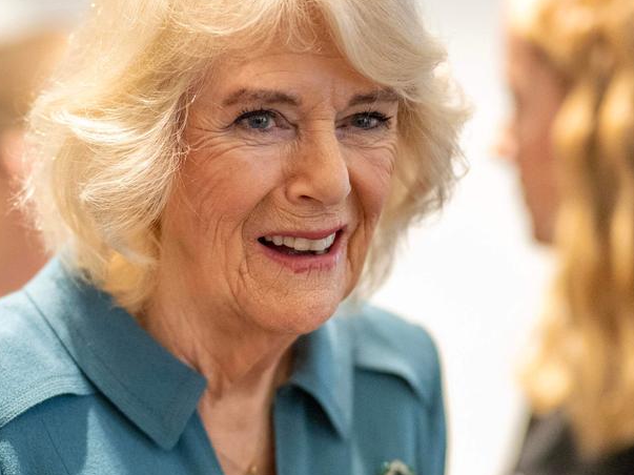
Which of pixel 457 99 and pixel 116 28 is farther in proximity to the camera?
pixel 457 99

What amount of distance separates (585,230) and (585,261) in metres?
0.06

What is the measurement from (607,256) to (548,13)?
535 millimetres

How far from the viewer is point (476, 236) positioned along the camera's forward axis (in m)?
4.19

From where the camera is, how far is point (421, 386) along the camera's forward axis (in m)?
1.97

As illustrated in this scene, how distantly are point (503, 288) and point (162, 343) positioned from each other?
268 centimetres

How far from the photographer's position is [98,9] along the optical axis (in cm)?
158

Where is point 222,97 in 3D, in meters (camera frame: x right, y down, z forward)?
(-0.12, -0.18, 1.52)

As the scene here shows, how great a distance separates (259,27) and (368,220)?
33 cm

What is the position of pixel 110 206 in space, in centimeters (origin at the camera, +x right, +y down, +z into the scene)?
(-26, -4, 154)

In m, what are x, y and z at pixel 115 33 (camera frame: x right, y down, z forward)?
(-0.25, -0.26, 1.53)

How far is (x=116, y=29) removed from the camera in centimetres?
153

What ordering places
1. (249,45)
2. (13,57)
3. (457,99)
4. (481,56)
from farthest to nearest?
(481,56)
(13,57)
(457,99)
(249,45)

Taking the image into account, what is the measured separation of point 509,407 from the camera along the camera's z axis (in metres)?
4.24

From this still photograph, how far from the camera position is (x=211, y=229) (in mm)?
1572

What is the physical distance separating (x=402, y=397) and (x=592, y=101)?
91 cm

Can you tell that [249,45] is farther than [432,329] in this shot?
No

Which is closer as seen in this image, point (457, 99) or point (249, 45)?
point (249, 45)

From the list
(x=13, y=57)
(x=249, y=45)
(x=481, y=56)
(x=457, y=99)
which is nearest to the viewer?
(x=249, y=45)

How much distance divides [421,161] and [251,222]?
33 cm

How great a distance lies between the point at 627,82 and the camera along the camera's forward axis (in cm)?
247

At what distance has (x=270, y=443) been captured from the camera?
175 cm

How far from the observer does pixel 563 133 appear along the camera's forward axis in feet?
8.34
